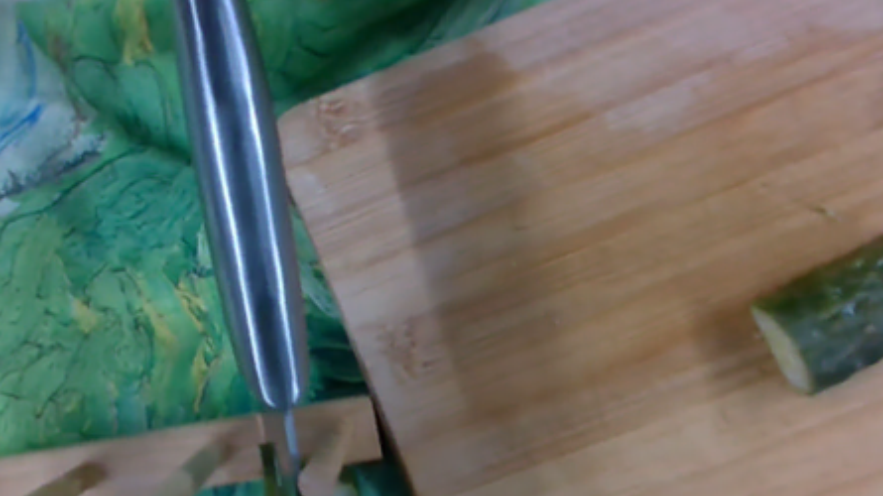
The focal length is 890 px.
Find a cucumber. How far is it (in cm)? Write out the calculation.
Location: (870, 300)
Edges: (831, 262), (882, 355)
Size in the image = sqrt((882 - 831)**2 + (355 - 262)**2) = 106 px
Real size ~ 3.2 cm
Distance from the camera = focal length * real size / size in the image = 890 * 3.2 / 106 = 26.9 cm
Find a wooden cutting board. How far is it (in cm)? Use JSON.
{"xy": [588, 175], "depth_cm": 29.2}
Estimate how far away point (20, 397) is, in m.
0.322
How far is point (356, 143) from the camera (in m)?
0.297
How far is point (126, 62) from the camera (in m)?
0.289
